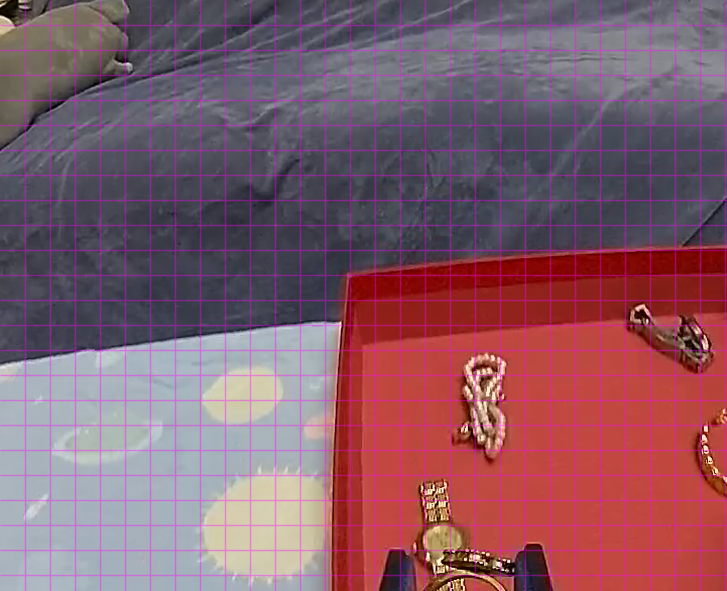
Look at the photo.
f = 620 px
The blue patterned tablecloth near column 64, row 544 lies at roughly 27.7 centimeters from the camera.
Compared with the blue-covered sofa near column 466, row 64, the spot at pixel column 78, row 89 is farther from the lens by 21.9 centimeters.
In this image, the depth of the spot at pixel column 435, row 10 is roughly 103.2 centimeters.
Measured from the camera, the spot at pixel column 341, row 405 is 26.7 centimeters away.
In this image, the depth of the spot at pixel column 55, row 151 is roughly 86.2 centimeters.
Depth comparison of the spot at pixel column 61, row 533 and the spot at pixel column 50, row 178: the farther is the spot at pixel column 50, row 178.
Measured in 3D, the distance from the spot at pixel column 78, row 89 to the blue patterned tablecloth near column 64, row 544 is 101.0 centimeters.
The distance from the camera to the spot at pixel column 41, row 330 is 92.4 centimeters.
